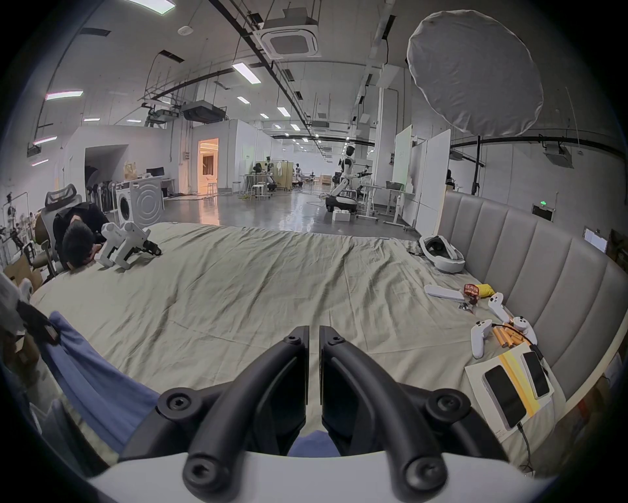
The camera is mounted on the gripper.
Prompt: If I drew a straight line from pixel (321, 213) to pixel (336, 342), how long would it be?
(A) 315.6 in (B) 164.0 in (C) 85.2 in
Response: B

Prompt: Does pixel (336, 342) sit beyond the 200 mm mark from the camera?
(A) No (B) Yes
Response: A

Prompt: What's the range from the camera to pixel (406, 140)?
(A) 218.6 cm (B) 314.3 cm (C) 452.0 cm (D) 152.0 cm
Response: B

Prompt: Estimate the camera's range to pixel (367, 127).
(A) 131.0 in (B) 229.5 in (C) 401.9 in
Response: B

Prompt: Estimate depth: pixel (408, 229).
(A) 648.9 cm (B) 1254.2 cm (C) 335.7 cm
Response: C

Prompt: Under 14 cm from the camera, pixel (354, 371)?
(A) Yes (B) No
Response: A

